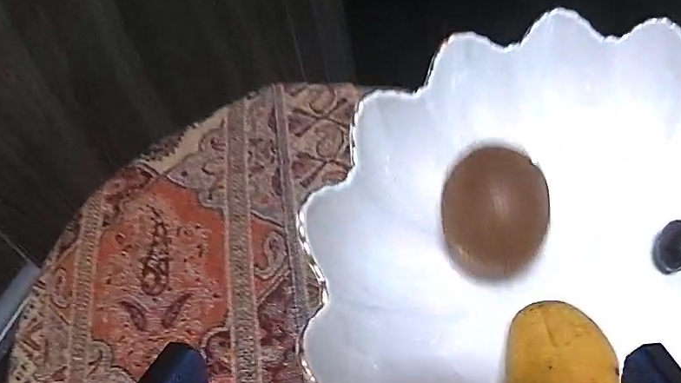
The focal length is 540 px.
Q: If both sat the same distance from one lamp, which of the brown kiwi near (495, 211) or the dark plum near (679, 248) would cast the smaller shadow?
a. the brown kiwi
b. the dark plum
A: b
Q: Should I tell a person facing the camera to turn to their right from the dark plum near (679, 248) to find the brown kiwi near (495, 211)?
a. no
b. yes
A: b
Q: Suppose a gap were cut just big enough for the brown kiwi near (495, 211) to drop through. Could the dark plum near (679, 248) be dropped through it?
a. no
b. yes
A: b
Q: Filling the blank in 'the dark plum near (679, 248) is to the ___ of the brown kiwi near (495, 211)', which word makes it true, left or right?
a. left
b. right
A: b
